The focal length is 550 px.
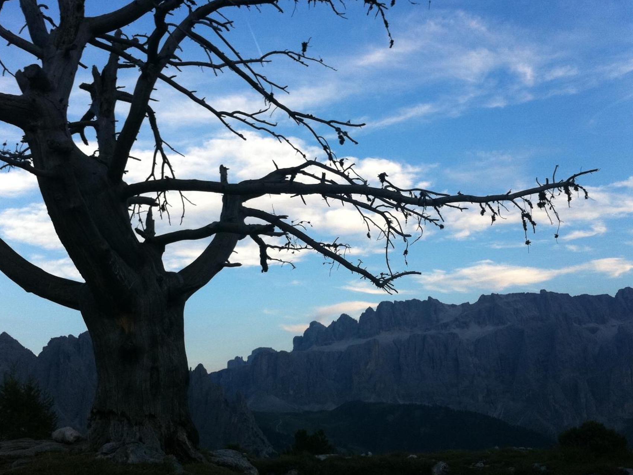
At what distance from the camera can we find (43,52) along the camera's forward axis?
11029 mm

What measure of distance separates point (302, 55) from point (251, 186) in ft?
10.2

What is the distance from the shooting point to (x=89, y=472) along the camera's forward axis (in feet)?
29.1

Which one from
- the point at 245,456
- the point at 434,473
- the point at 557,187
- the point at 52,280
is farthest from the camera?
the point at 434,473

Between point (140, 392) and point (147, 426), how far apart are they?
0.68 metres

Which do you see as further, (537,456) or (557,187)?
(537,456)

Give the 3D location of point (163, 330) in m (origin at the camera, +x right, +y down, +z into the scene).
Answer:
(-3.09, 1.87, 11.16)

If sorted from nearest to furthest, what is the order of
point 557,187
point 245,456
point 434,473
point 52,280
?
1. point 557,187
2. point 52,280
3. point 245,456
4. point 434,473

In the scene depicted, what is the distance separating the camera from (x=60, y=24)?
11.0m

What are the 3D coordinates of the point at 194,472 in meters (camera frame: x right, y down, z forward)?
(-2.15, 4.16, 9.81)

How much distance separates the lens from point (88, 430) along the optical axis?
36.3 feet

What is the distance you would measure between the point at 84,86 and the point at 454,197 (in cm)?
957

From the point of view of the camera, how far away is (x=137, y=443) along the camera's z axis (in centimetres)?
1016

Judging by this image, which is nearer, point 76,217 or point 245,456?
point 76,217

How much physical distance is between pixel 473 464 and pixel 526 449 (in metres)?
5.41

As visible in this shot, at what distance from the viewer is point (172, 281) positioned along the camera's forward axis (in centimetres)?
1163

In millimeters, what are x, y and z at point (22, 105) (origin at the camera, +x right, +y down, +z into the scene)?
(-5128, -2311, 9606)

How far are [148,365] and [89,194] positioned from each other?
3.49 m

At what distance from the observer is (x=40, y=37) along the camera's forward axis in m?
11.2

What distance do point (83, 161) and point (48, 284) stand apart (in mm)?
2667

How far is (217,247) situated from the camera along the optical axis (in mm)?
13186

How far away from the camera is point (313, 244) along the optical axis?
11.3 meters
